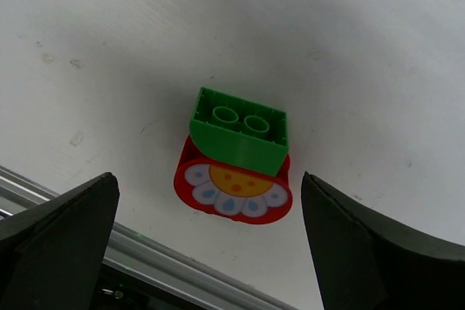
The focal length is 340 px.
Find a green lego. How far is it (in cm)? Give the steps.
Pixel: (242, 133)
Endpoints: (192, 118), (288, 147)
Span in pixels = √((288 − 192)² + (147 − 118)²) = 100 px
Real span ≈ 4.6 cm
Distance from the camera = focal length × real span ÷ span in pixels = 340 × 4.6 ÷ 100 = 15.6 cm
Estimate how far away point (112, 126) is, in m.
0.199
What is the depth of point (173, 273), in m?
0.293
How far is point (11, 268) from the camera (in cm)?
7.5
